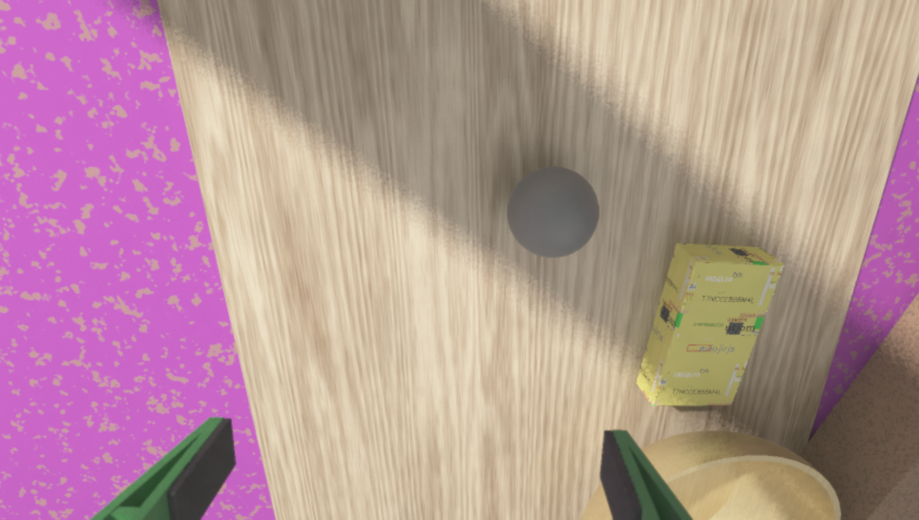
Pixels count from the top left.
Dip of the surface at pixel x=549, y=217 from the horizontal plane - 25 degrees
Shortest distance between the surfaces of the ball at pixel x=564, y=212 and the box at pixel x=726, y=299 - 6.1 centimeters
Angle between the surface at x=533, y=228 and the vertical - 50 degrees
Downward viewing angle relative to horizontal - 63 degrees
